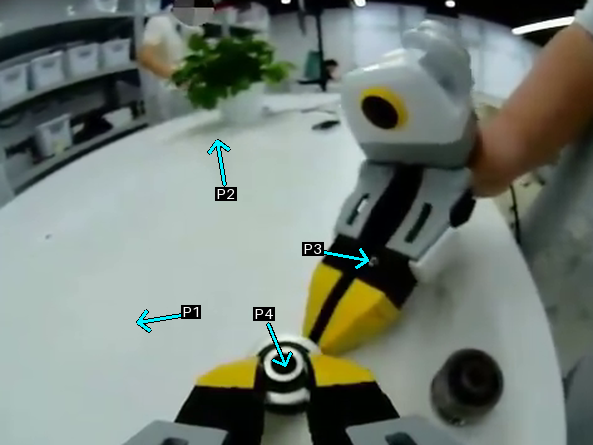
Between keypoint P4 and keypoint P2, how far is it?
58 centimetres

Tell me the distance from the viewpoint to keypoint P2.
60 centimetres

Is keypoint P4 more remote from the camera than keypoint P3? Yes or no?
no

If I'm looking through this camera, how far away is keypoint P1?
16 centimetres

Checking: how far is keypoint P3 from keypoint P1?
16 centimetres

